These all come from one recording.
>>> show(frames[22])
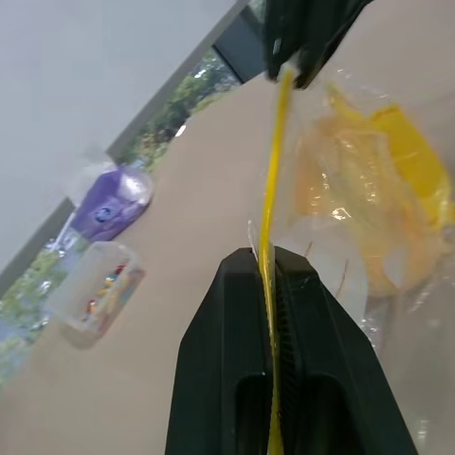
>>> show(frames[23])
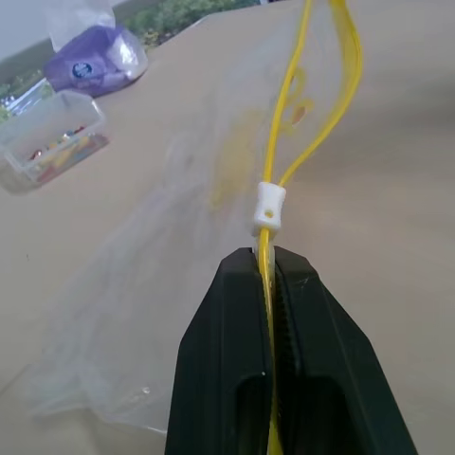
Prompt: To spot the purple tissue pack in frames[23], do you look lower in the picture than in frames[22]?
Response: No

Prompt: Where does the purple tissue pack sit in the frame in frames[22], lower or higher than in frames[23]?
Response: Lower

